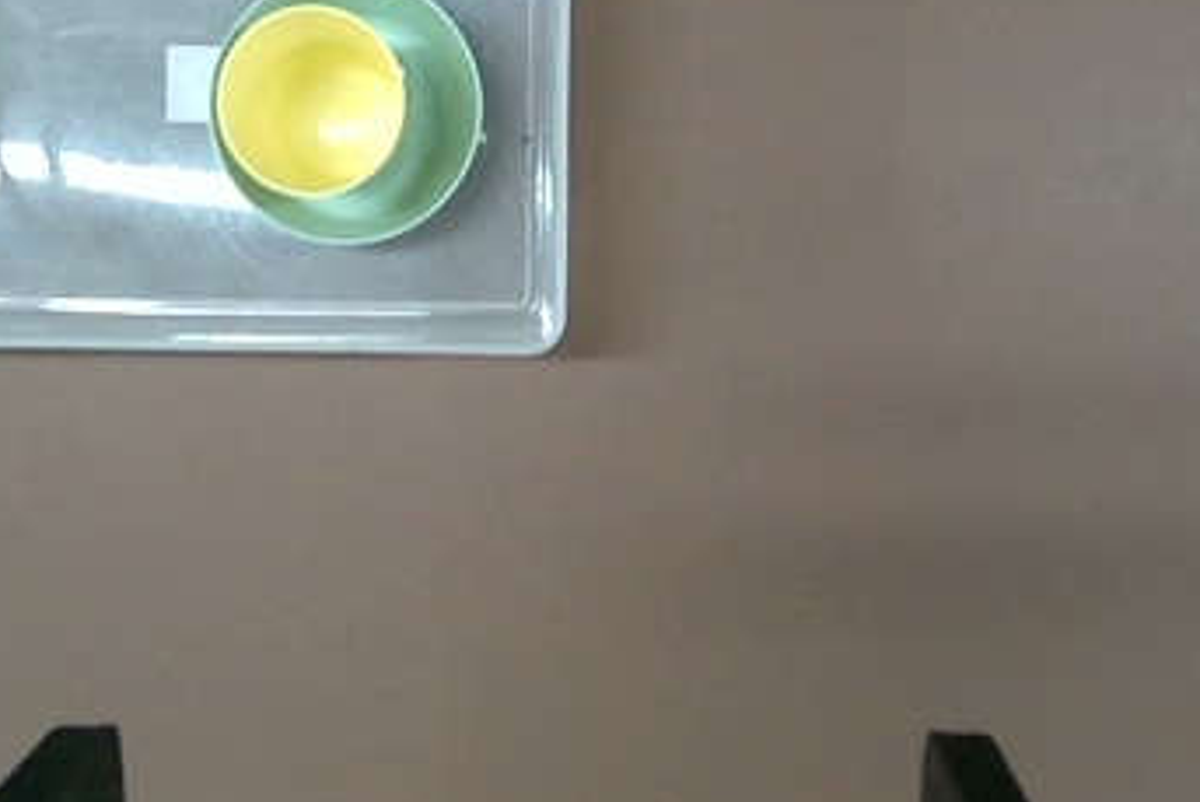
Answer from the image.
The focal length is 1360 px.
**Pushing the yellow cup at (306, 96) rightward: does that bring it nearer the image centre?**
Yes.

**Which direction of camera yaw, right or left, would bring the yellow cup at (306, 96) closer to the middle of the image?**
Left.

